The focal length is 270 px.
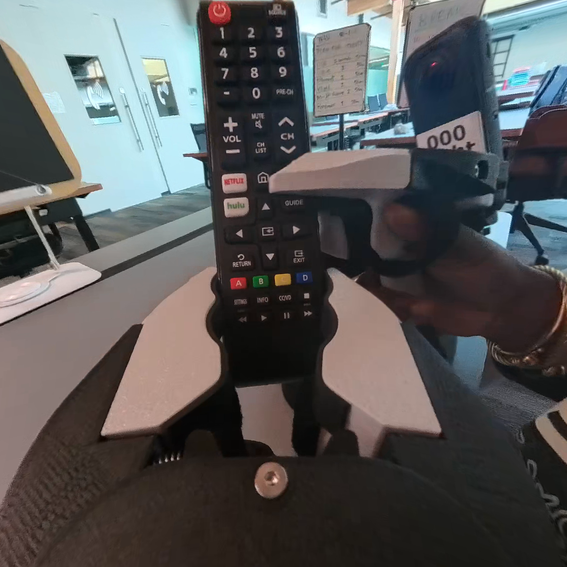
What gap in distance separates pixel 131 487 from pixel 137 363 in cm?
3.5

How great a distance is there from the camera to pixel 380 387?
0.231 ft

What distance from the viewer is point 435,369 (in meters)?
0.076

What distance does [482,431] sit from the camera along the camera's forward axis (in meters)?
0.062

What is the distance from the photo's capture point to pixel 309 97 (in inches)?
117.20

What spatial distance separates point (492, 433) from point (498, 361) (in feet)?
0.713

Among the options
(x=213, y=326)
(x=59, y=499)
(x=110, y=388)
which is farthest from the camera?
(x=213, y=326)

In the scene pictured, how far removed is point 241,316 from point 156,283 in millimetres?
398

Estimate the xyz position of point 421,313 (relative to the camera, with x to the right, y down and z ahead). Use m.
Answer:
(0.085, 0.019, 0.172)

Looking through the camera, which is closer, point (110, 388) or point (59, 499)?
point (59, 499)

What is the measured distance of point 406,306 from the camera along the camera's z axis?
171mm

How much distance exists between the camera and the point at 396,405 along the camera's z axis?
0.066 m

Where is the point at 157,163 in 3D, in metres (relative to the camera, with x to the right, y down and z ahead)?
(-2.210, -2.090, 4.768)

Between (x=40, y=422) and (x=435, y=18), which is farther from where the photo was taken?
(x=435, y=18)

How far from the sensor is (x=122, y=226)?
357.1 cm

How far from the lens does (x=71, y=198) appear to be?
4.876 ft

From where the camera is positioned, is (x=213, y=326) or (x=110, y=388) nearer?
(x=110, y=388)

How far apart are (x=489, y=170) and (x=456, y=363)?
188 mm

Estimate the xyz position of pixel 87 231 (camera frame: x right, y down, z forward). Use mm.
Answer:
(-1323, -349, 1814)

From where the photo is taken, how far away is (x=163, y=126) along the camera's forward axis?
473.2cm

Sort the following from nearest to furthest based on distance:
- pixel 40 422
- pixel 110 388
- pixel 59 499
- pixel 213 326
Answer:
pixel 59 499, pixel 110 388, pixel 213 326, pixel 40 422

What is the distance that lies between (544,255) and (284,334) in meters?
2.259

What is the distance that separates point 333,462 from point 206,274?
87 millimetres
